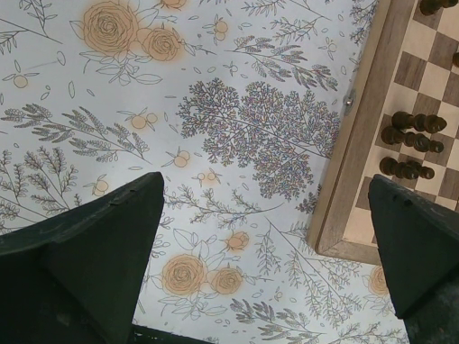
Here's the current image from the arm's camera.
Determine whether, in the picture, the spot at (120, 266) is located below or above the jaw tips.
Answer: Below
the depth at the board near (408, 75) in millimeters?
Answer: 333
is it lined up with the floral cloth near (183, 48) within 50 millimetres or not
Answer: No
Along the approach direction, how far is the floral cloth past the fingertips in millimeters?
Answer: 163
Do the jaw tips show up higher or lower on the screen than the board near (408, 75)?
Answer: Lower
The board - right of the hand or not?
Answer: Yes
